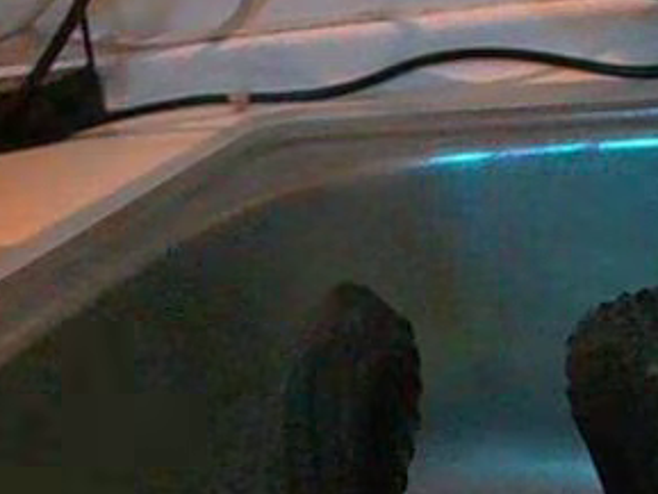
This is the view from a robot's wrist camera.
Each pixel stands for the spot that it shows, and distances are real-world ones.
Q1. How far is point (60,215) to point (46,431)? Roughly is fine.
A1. 5 in

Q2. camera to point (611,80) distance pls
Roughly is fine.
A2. 16 in

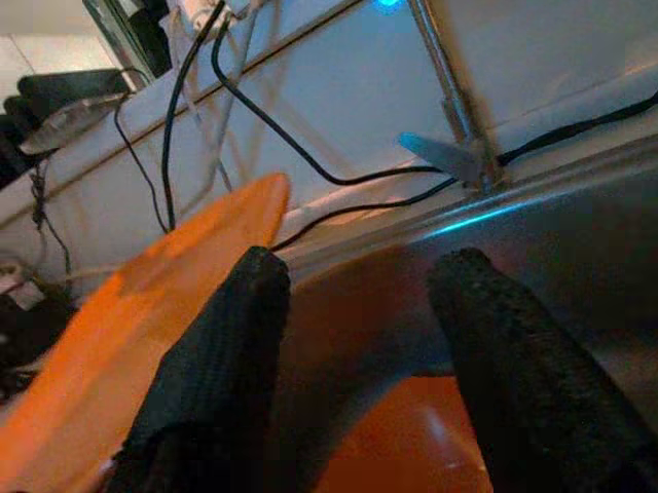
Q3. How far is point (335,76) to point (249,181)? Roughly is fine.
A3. 6 in

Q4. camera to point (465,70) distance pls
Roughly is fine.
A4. 15 in

